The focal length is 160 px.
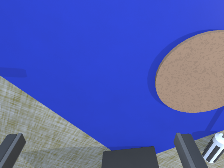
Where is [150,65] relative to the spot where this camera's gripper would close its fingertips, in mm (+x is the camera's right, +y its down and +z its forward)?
(43, -51, 44)

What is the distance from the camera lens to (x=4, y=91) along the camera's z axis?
17.6 centimetres

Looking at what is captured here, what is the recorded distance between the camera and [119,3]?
116 millimetres

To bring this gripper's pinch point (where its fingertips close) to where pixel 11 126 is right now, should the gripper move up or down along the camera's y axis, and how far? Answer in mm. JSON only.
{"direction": "down", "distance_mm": 22}

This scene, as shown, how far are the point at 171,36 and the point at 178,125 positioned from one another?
0.115m

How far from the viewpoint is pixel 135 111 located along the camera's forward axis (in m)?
0.183

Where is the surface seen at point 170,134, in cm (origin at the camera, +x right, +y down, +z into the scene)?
(7.5, 6.6, 20.6)

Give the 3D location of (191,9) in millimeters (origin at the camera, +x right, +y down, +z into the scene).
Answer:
(58, -54, 116)

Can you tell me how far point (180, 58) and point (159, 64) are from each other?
0.059 ft

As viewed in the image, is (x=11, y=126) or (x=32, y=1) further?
(x=11, y=126)

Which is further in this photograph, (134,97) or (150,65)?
(134,97)

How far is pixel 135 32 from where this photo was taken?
5.04 inches

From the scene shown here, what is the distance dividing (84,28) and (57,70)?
5.1 cm

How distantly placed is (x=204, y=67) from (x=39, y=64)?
0.150 meters

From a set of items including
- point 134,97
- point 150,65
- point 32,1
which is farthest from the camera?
point 134,97

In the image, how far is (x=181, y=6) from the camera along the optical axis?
11.5 centimetres

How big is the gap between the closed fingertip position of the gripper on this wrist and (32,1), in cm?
10.9

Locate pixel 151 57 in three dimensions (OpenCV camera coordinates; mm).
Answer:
(35, -24, 141)

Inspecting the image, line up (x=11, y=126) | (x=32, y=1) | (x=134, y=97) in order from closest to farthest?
(x=32, y=1) → (x=134, y=97) → (x=11, y=126)

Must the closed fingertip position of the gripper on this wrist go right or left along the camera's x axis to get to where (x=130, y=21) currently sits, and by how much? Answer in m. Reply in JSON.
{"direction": "right", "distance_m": 0.022}

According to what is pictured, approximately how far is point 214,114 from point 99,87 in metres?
0.132

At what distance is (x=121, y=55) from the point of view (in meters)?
0.141

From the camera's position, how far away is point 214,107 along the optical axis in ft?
0.551

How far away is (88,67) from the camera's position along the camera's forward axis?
0.151m

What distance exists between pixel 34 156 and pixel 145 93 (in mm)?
219

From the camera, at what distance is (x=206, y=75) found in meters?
0.144
